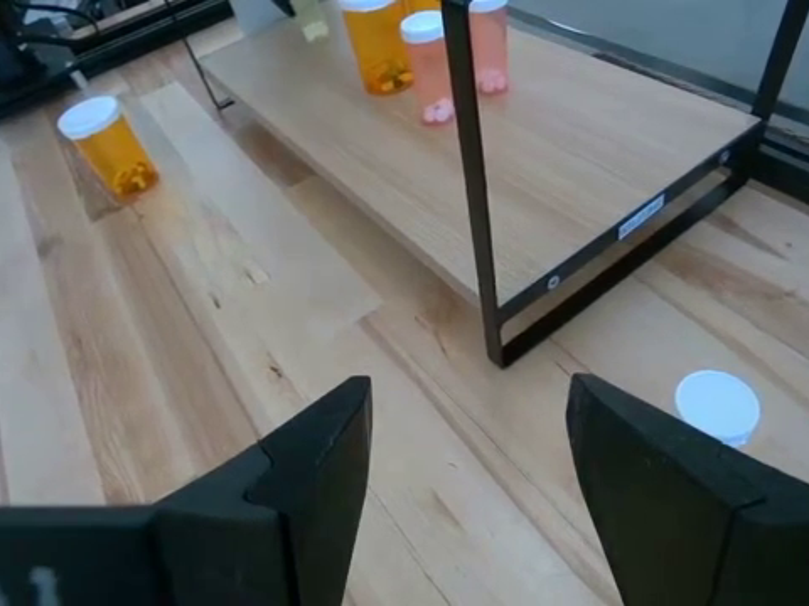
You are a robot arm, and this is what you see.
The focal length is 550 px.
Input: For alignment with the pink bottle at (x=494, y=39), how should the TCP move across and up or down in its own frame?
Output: I'd say 1.3 inches right and 3.6 inches up.
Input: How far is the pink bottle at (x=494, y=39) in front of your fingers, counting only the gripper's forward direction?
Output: About 11.0 inches, forward only.
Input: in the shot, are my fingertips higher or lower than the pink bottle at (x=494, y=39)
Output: In the shot, the fingertips appear lower than the pink bottle at (x=494, y=39).
